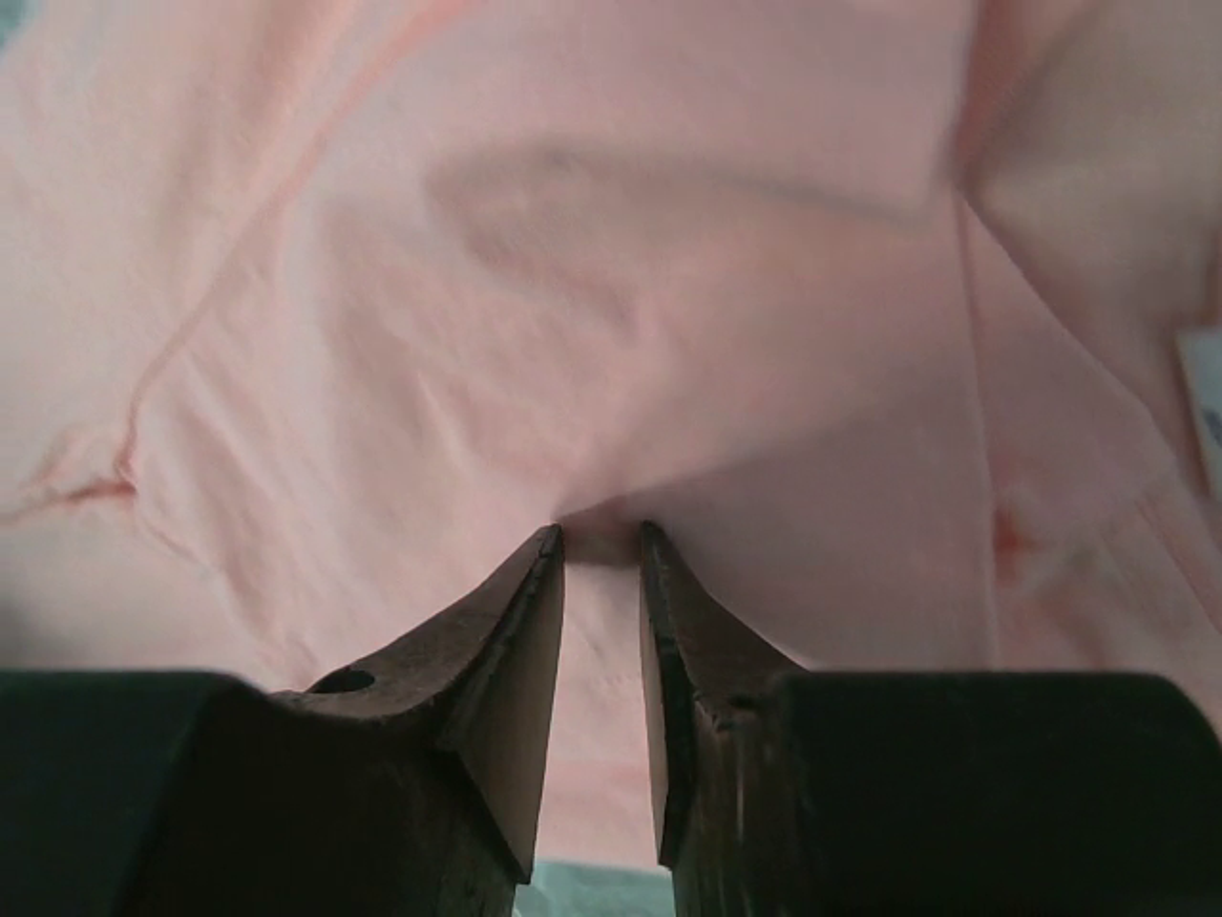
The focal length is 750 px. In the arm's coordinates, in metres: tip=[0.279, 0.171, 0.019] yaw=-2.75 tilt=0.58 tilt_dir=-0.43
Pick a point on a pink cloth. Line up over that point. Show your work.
Pink cloth: pixel (388, 285)
Going straight down, the gripper lands at: (605, 541)
Error right in the image ≈ -0.040 m
Error up in the image ≈ 0.049 m
Image right, in the arm's axes = (cos(yaw), sin(yaw)) = (cos(-2.75), sin(-2.75)) = (-0.924, -0.382)
Image up, in the arm's axes = (-sin(yaw), cos(yaw)) = (0.382, -0.924)
Move = error right · image right + error up · image up = -0.040 · (-0.924, -0.382) + 0.049 · (0.382, -0.924) = (0.056, -0.030) m
New position = tip + move = (0.279, 0.171) + (0.056, -0.030) = (0.335, 0.141) m
Length of the move = √(0.056² + (-0.030)²) = 0.064 m
Lined up before the move (within 0.02 m)? 0.064 ≥ 0.02, so no
